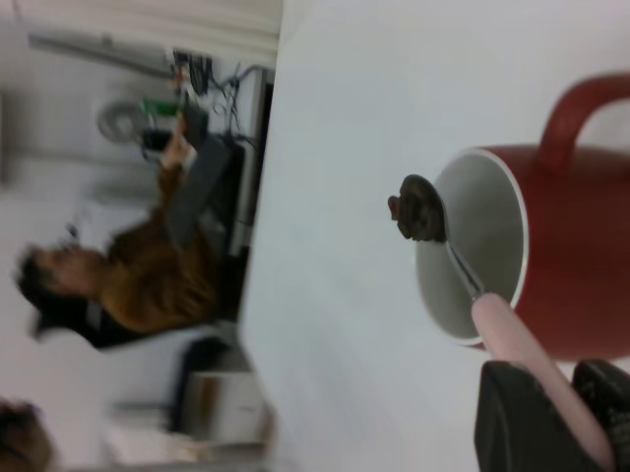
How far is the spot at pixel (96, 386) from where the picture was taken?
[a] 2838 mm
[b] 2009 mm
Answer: a
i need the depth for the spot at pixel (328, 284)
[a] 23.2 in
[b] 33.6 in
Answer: a
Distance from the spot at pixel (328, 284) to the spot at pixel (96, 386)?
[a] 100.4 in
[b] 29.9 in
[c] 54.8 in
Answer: a
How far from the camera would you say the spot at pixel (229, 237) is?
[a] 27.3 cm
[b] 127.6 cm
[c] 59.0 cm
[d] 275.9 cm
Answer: b
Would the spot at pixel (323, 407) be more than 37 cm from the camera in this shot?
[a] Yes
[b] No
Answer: a
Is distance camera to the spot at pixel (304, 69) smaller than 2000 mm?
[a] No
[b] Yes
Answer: b
